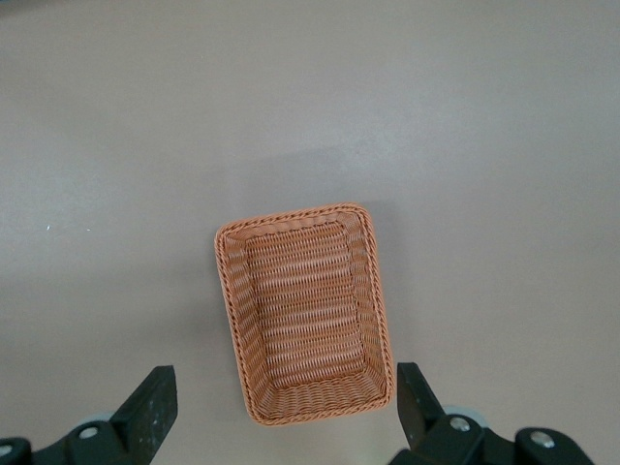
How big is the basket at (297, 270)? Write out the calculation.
True span: about 33.3 cm
Edge pixels: (289, 212), (324, 418)
Span in the image = sqrt((324 - 289)^2 + (418 - 212)^2) = 209 px
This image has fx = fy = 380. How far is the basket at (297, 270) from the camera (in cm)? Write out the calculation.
Distance = focal length * true span / span in the image = 380 * 33.3 / 209 = 60.5 cm
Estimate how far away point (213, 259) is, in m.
0.64
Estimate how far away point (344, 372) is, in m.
0.66
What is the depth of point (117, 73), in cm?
61.2
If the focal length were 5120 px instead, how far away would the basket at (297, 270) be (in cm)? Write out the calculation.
Distance = focal length * true span / span in the image = 5120 * 33.3 / 209 = 815.8 cm
